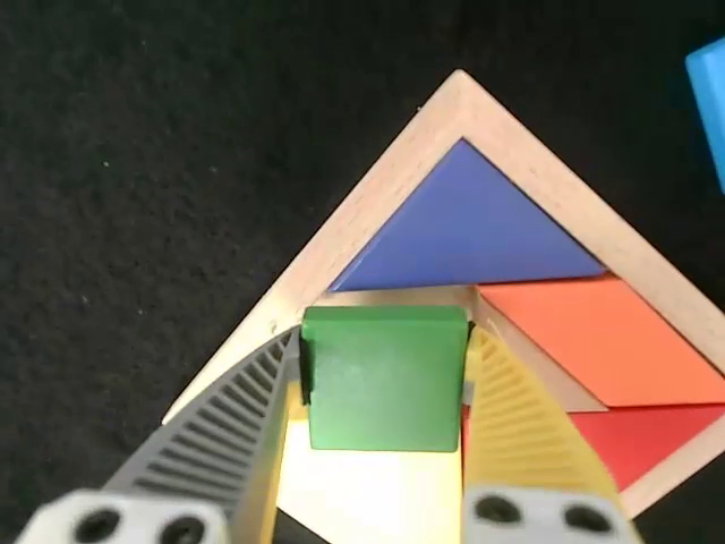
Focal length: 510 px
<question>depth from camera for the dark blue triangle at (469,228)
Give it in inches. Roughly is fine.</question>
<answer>5</answer>
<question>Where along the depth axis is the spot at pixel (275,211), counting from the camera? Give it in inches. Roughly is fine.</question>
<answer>5</answer>
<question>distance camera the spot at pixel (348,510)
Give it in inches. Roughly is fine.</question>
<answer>6</answer>
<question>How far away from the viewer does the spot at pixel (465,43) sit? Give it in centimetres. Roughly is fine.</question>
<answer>11</answer>
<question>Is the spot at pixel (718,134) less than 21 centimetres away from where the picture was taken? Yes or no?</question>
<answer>Yes</answer>
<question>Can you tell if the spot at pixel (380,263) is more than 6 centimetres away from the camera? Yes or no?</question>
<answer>Yes</answer>
